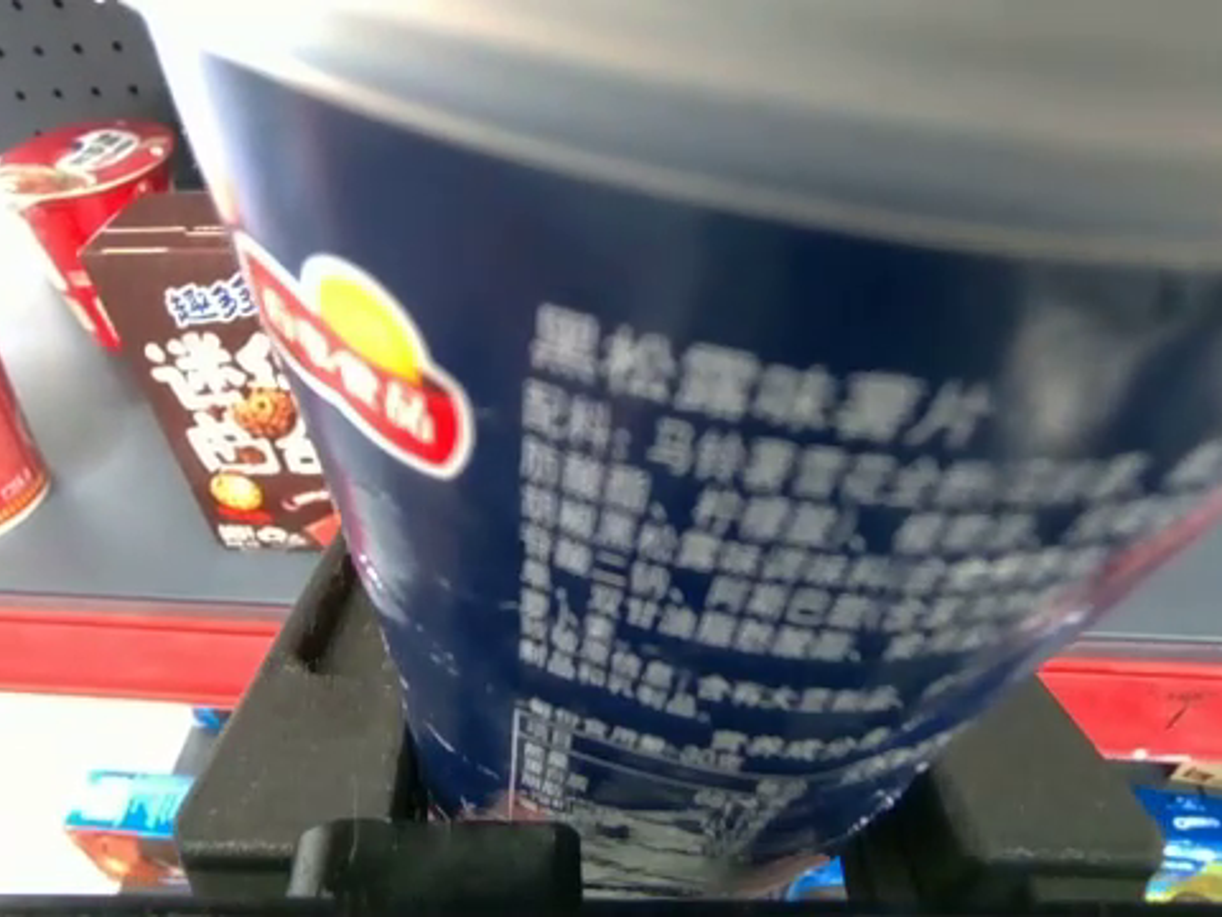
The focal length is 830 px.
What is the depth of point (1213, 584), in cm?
33.3
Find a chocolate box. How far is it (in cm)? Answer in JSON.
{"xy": [197, 347], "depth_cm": 28.8}
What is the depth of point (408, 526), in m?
0.055
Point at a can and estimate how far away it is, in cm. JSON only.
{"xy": [77, 169], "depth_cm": 43.3}
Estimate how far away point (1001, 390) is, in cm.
3.7
